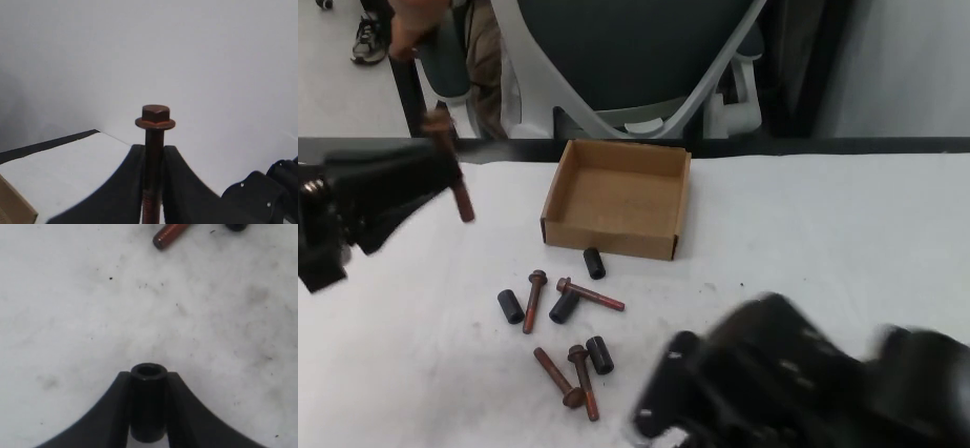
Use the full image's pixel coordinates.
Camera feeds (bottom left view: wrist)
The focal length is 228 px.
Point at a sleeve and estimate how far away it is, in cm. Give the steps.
Pixel: (149, 410)
Opposite edges: (132, 402), (166, 403)
Span in the image = sqrt((166 - 132)**2 + (403 - 402)**2) = 34 px
Real span ~ 1.6 cm
Depth = focal length * real span / span in the image = 228 * 1.6 / 34 = 10.7 cm
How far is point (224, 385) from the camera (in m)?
0.142
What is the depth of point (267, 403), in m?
0.144
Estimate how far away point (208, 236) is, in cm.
14.8
